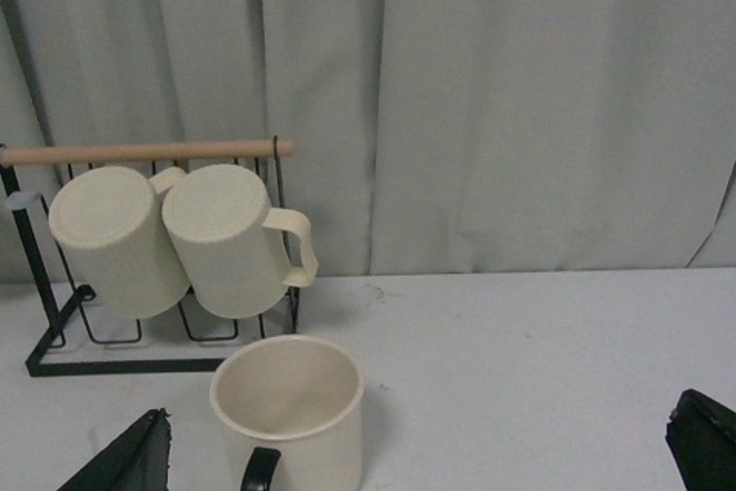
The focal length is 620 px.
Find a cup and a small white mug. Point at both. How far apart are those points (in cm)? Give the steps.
Cup: at (285, 394), depth ~ 44.2 cm
Small white mug: at (103, 217), depth ~ 42.2 cm
Offset in the image plane ~ 17.6 cm
Depth offset = 44.2 - 42.2 = 2.0 cm
Distance = sqrt(offset in the image plane**2 + depth offset**2) = sqrt(17.6**2 + 2.0**2) = 17.7 cm
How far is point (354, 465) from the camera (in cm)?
38.9
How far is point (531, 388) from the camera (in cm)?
48.9
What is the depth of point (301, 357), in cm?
41.7
